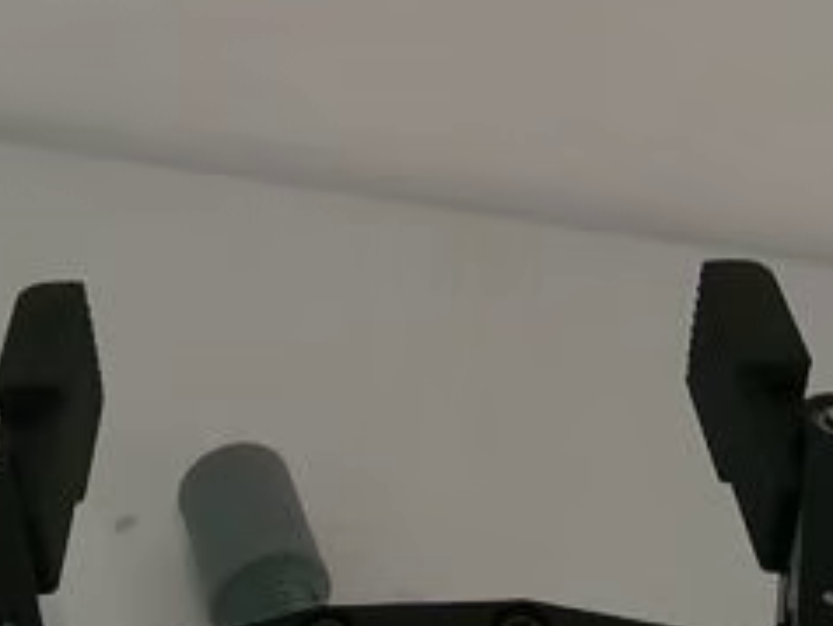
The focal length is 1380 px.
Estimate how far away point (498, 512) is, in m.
0.345
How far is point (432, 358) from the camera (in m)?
0.392
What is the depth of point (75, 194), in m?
0.449
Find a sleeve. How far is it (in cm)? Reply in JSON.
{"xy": [243, 536], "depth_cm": 28.1}
